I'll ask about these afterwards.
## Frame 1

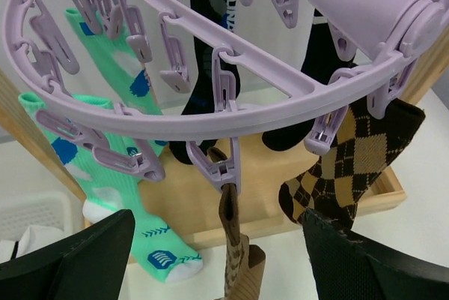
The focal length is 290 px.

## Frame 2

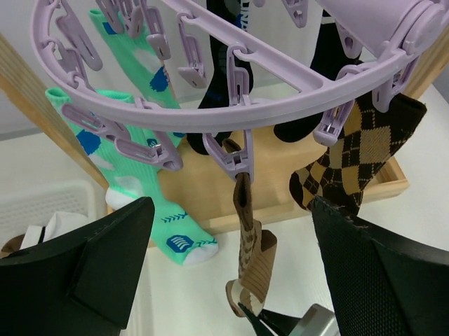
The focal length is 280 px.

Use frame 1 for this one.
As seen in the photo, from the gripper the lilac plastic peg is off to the left.
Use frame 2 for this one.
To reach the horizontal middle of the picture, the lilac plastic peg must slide right.
